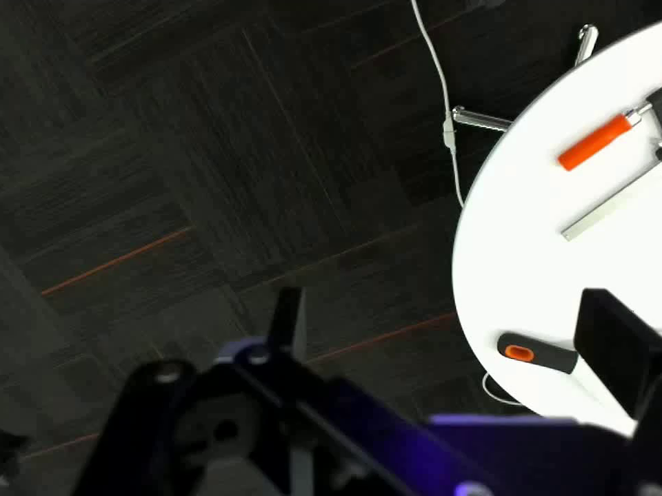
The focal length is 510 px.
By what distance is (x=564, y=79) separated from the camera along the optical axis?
0.547m

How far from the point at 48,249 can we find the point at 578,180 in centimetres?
157.1

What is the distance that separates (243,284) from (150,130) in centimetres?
52.4

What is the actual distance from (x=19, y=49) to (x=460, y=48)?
1145 mm

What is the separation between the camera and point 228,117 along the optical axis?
1370 millimetres

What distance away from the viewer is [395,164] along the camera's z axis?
54.09 inches

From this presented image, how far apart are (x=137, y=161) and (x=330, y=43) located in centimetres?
63.8

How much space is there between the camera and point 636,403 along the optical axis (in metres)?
0.128

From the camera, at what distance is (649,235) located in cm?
60.5

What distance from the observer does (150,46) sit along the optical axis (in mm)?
1314

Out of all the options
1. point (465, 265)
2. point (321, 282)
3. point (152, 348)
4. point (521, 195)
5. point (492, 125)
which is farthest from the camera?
point (152, 348)

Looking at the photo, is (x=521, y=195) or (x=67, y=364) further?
(x=67, y=364)

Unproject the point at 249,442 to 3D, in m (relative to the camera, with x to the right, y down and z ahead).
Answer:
(-0.019, 0.045, 0.116)

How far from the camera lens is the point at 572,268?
2.086 ft

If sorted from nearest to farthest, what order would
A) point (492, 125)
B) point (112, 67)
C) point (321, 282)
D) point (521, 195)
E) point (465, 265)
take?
point (521, 195) → point (465, 265) → point (492, 125) → point (112, 67) → point (321, 282)

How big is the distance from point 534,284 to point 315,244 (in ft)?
2.966

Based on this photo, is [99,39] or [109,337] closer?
[99,39]

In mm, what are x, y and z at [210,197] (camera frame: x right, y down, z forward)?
(-347, -147, 1474)

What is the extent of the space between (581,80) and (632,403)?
20.04 inches

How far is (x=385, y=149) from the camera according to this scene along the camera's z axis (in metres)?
1.359

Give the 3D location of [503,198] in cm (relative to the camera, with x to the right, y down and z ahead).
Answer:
(21.0, -6.0, 61.0)

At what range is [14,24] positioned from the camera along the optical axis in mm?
1332

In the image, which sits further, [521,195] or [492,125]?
[492,125]
